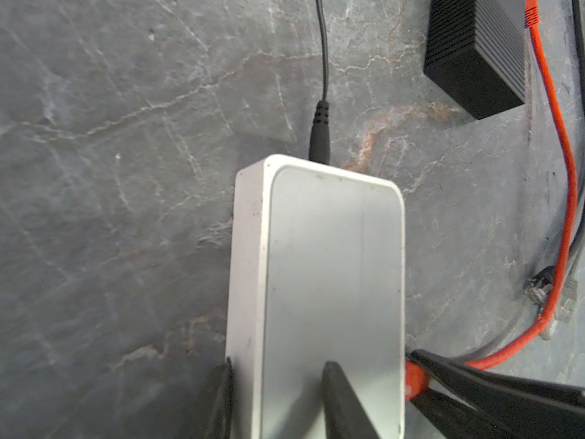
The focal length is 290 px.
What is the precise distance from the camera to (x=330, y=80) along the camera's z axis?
0.139m

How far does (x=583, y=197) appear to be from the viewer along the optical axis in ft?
1.158

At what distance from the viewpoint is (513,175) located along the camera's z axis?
0.820 ft

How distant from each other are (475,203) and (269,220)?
180 millimetres

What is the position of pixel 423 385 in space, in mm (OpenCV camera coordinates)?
(61, 73, 145)

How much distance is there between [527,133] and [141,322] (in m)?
0.327

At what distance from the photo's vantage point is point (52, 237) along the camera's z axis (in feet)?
0.247

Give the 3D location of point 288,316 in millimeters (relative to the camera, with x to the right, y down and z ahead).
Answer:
(-2, 27, 89)

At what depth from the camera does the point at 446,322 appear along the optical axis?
7.24 inches

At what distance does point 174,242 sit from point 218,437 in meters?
0.053

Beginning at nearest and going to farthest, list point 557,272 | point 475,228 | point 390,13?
point 390,13, point 475,228, point 557,272

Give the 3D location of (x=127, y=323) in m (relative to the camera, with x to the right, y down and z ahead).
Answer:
(-0.050, 0.029, 0.085)

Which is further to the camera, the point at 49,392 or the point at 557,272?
the point at 557,272

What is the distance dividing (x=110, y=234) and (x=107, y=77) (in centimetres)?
4.5

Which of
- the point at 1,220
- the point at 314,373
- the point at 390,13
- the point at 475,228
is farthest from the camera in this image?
the point at 475,228

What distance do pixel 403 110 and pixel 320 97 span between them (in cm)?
6.2

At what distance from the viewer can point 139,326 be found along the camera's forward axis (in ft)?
0.285

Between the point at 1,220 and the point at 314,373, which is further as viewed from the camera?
the point at 314,373

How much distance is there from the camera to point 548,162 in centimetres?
29.7

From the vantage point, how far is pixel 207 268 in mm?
100

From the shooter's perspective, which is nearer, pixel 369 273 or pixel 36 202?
pixel 36 202

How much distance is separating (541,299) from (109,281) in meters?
0.319

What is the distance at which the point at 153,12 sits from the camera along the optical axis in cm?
9.3
